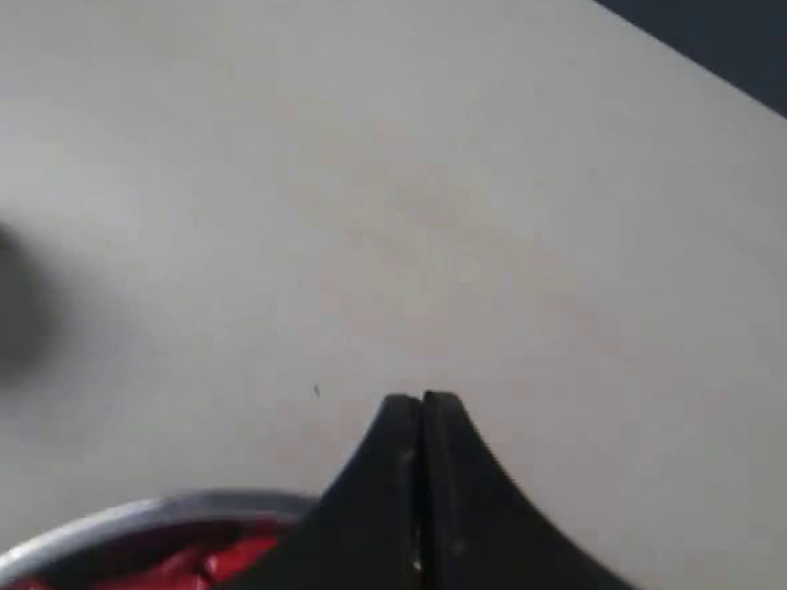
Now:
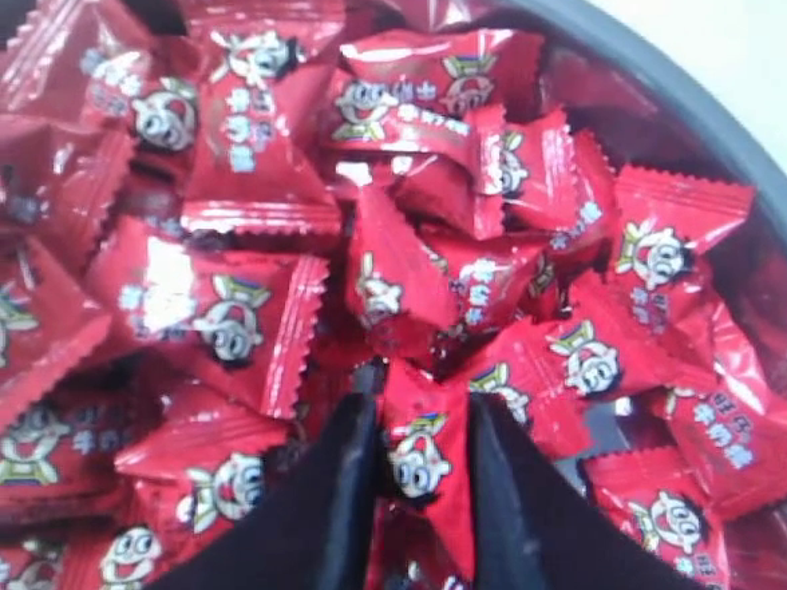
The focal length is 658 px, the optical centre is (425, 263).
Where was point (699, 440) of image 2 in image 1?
out of view
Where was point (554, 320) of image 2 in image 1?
out of view
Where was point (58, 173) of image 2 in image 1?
out of view
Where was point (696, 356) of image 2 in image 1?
out of view
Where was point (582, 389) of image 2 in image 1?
out of view
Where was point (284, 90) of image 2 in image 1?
out of view
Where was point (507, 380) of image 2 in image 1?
out of view
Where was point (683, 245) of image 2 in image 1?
out of view
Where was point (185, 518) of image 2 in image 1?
out of view
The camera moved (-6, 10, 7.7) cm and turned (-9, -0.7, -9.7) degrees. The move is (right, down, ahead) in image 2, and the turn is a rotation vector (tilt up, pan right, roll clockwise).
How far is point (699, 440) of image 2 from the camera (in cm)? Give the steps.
In image 1: out of view, so can't triangulate
Depth ≈ 13.8 cm
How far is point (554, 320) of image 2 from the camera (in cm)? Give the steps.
In image 1: out of view, so can't triangulate
Depth ≈ 14.3 cm
